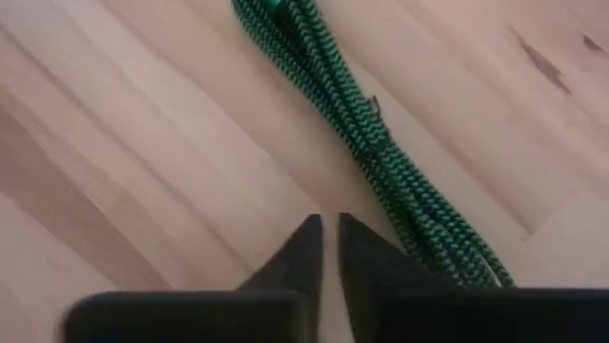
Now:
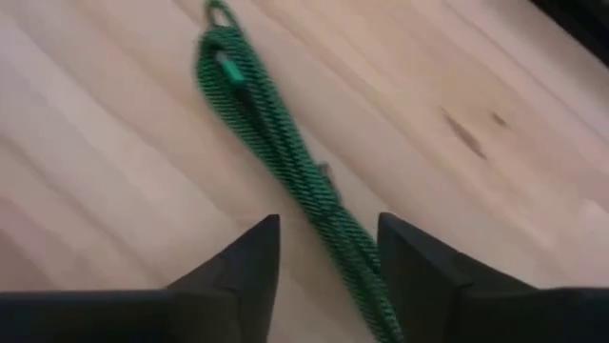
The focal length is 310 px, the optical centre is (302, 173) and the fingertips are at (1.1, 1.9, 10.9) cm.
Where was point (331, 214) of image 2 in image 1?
[381, 149]
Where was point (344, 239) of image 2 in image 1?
[395, 176]
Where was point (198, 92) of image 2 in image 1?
[240, 25]
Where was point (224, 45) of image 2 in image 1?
out of view
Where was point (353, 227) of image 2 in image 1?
[405, 164]
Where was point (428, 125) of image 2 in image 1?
[497, 53]
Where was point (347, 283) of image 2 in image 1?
[395, 224]
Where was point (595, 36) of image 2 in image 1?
out of view
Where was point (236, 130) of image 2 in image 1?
[275, 59]
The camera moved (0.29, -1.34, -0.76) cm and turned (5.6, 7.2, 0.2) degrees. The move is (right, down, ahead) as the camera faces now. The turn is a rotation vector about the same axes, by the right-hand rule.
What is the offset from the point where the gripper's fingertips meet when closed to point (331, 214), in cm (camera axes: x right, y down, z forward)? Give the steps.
Same point in image 1: (381, 149)
Lens distortion: small
With the camera's turn undone = (381, 149) rotated by (-5.6, -7.2, -0.2) degrees = (340, 179)
Disparity in y = 179 - 214 = -35 px
Pixels from centre = 179 - 173 = 6 px
Depth = (focal length × move down - pixels from centre × move ahead) / disparity = (310 × (-1.34) - 6 × (-0.76)) / (-35) = (-415.4 - (-4.56)) / (-35) = -410.84 / (-35) = 11.7 cm
Right of the camera = (x - centre x) × depth / focal length = (331 - 302) × 11.7 / 310 = 1.1 cm
Down from the camera = (y - centre y) × depth / focal length = (214 - 173) × 11.7 / 310 = 1.5 cm
From the fingertips = (right, down, depth) - fingertips = (1.1, 1.5, 11.7) - (1.1, 1.9, 10.9) = (0.0, -0.4, 0.8) cm
If I closed now, would that point be between the fingertips? maybe
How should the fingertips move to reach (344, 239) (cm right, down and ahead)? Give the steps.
Same point in image 1: (395, 176)
Lens distortion: small
With the camera's turn undone = (395, 176) rotated by (-5.6, -7.2, -0.2) degrees = (354, 206)
Disparity in y = 206 - 239 = -33 px
Pixels from centre = 206 - 173 = 33 px
Depth = (focal length × move down - pixels from centre × move ahead) / disparity = (310 × (-1.34) - 33 × (-0.76)) / (-33) = (-415.4 - (-25.08)) / (-33) = -390.32 / (-33) = 11.8 cm
Right of the camera = (x - centre x) × depth / focal length = (344 - 302) × 11.8 / 310 = 1.6 cm
Down from the camera = (y - centre y) × depth / focal length = (239 - 173) × 11.8 / 310 = 2.5 cm
From the fingertips = (right, down, depth) - fingertips = (1.6, 2.5, 11.8) - (1.1, 1.9, 10.9) = (0.5, 0.6, 0.9) cm
If I closed now, would that point be between the fingertips? maybe
